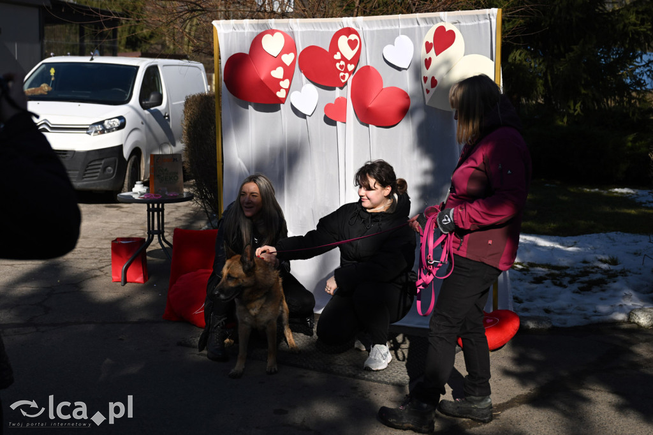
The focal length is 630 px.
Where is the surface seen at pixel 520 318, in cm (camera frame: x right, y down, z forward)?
(160, 83, 522)

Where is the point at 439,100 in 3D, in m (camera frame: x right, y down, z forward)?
(0.86, -0.89, 4.84)

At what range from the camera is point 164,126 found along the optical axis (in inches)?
437

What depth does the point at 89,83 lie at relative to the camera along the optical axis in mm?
10547

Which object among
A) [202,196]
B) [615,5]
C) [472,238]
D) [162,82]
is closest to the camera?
[472,238]

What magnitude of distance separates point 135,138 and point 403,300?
688 centimetres

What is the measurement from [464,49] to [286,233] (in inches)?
75.3

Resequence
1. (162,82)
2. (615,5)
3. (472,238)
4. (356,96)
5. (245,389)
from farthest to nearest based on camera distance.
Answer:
(615,5), (162,82), (356,96), (245,389), (472,238)

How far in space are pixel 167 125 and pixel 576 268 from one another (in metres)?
7.40

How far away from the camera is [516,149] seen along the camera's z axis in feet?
10.5

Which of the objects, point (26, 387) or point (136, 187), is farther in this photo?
point (136, 187)

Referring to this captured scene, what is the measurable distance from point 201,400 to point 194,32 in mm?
6979

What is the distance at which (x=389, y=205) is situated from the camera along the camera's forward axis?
4461 millimetres

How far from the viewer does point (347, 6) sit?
295 inches

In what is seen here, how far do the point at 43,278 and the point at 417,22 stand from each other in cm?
427

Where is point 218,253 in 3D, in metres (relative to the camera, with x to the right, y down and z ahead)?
(-0.79, 0.26, 4.64)

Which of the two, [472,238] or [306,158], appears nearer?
[472,238]

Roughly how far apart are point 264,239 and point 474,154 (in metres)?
1.94

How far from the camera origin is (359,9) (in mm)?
6730

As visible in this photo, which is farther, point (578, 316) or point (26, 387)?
point (578, 316)

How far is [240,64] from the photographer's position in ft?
17.8

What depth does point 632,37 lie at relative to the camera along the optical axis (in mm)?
13445

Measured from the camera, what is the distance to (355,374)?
14.0ft
